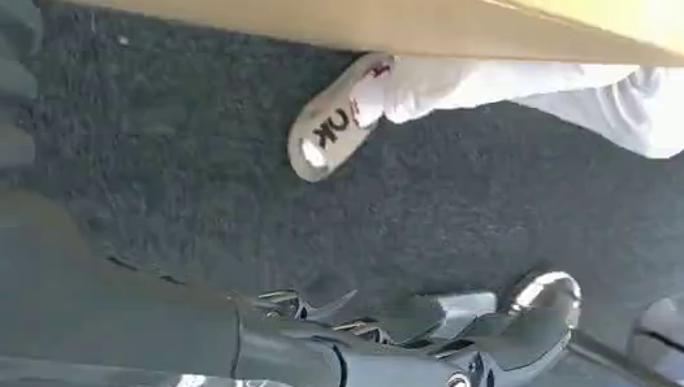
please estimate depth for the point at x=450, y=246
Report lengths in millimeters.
Approx. 1308 mm.
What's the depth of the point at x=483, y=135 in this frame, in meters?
Approx. 1.269 m.
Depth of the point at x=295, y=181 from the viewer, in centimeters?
Approx. 106.9 cm.
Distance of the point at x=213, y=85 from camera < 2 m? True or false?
True.
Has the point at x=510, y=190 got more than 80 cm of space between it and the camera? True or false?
True.
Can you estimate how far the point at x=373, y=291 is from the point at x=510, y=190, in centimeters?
Approx. 43.2 cm.
